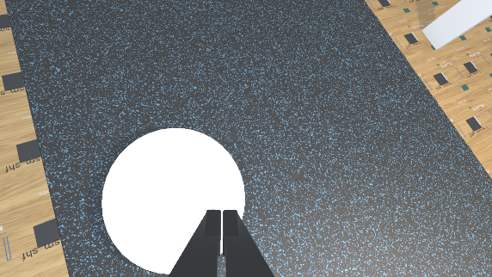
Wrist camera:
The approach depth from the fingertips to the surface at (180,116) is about 12 in.
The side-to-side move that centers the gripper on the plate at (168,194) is 3 in to the left.
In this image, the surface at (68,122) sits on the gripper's left.
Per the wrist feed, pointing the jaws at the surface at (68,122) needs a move up.
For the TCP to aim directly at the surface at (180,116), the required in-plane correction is 3 in to the left and 1 in up.
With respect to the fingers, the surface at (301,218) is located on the right.
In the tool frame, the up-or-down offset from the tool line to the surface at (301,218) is 6 in down.
